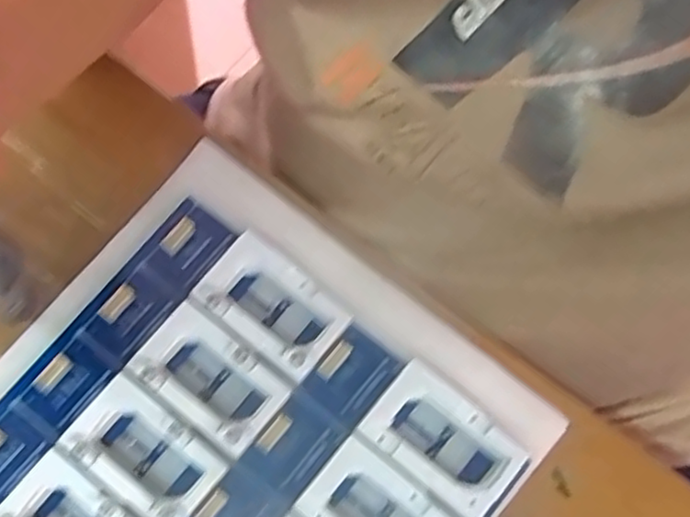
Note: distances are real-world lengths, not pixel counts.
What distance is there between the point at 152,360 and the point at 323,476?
86 millimetres

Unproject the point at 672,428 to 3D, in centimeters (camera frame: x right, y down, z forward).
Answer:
(19.6, 10.9, 43.6)

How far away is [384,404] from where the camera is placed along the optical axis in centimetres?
27.6

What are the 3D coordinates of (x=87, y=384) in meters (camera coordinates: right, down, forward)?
(-0.114, 0.056, 0.278)

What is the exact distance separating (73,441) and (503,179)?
198mm

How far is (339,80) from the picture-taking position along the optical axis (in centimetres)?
31.8

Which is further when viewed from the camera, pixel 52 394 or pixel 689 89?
pixel 52 394

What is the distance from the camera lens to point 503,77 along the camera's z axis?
0.29 metres

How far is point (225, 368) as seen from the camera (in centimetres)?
28.8

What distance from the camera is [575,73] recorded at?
0.887ft

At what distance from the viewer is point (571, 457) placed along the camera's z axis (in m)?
0.31

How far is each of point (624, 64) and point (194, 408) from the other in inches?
7.79

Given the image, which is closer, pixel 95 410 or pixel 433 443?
pixel 95 410

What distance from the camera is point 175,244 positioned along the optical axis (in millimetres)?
302

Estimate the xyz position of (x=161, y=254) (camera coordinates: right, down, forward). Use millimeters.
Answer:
(-85, 0, 302)

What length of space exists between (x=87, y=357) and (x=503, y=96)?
0.20 metres

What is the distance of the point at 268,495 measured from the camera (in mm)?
270

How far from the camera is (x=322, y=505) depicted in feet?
0.85

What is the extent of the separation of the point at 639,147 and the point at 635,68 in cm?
2.6

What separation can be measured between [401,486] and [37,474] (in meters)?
0.15

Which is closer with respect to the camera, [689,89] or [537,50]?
[689,89]
